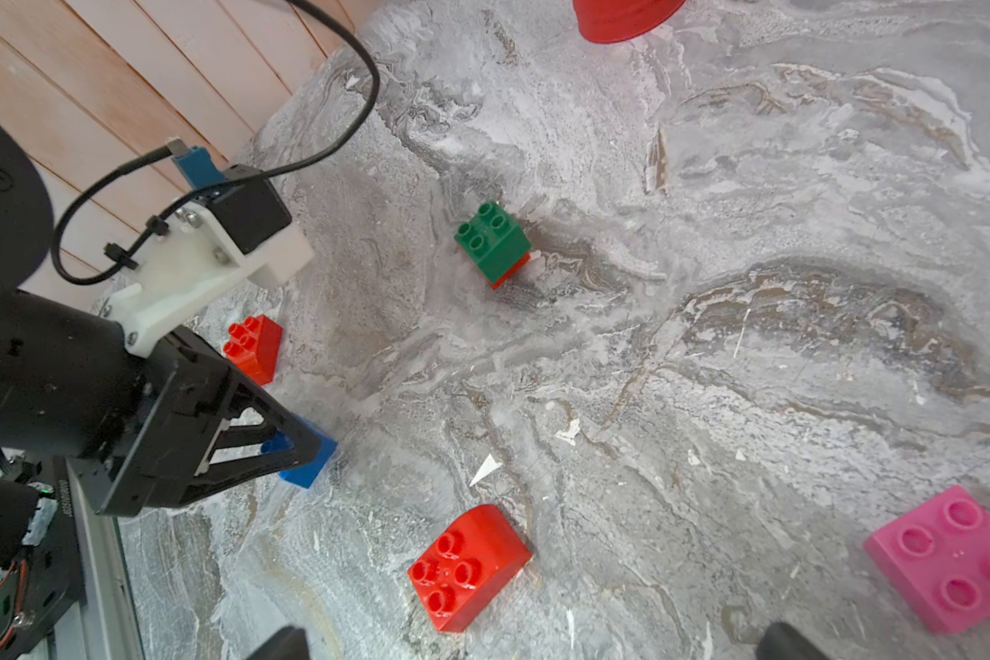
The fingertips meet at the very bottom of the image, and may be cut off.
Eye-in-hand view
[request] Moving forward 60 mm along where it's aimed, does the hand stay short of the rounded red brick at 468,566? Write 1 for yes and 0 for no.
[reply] 1
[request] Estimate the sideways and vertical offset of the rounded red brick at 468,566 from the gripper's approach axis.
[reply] Go 3.2 cm left and 7.4 cm down.
